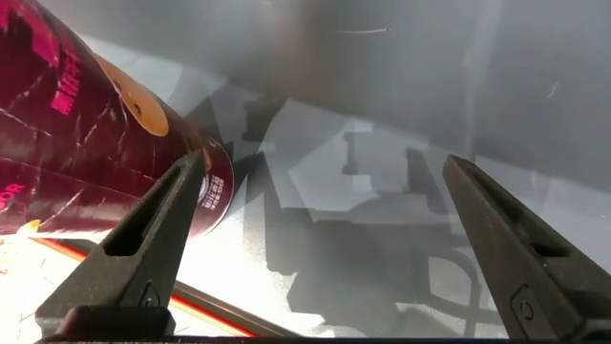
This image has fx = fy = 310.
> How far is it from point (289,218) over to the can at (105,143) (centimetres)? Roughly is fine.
10
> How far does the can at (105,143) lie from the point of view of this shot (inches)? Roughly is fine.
4
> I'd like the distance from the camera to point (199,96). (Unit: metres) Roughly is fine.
0.20
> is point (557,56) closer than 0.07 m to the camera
nope
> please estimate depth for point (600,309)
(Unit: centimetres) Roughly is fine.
6
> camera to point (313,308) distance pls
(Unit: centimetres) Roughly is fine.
16
